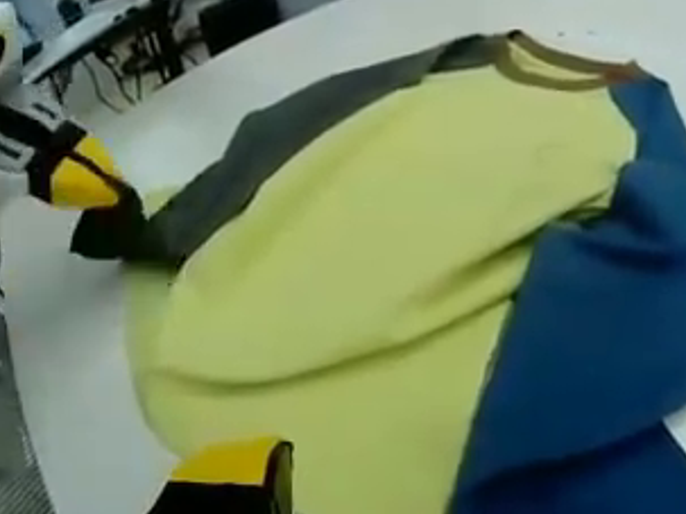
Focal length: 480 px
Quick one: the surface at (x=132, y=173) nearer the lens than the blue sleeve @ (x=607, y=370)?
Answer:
no
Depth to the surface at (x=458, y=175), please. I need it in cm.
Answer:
Estimated at 29.0cm.
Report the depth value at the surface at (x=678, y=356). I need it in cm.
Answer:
Estimated at 15.3cm.
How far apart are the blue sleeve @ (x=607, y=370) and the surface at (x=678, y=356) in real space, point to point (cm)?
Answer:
Estimated: 3.1cm.
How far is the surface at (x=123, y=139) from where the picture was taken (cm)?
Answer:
Depth: 54.7cm.
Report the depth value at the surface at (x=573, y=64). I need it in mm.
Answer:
The depth is 356mm.
